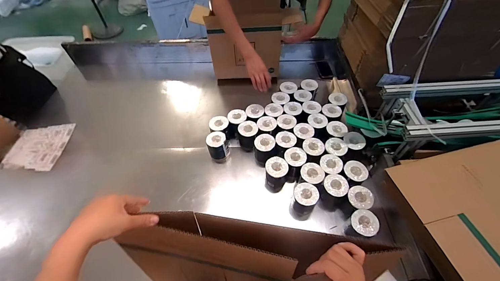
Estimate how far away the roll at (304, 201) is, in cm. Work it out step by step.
Opposite edges: (303, 182), (303, 220)
Physical size: about 16.0 cm
Size in pixels = 220 - 182 = 38 px
Focal length: about 230 px
Depth = focal length * physical size / size in pixels = 230 * 16.0 / 38 = 96.8 cm
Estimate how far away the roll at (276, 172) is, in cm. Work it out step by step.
Opposite edges: (276, 156), (276, 192)
Physical size: about 16.5 cm
Size in pixels = 192 - 156 = 36 px
Depth = focal length * physical size / size in pixels = 230 * 16.5 / 36 = 105.4 cm
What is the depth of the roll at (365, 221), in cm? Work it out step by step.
Opposite edges: (350, 223), (379, 223)
Physical size: about 11.2 cm
Size in pixels = 379 - 350 = 29 px
Depth = focal length * physical size / size in pixels = 230 * 11.2 / 29 = 88.8 cm
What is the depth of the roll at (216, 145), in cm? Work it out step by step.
Opposite edges: (217, 131), (217, 163)
Physical size: about 15.3 cm
Size in pixels = 163 - 131 = 32 px
Depth = focal length * physical size / size in pixels = 230 * 15.3 / 32 = 110.0 cm
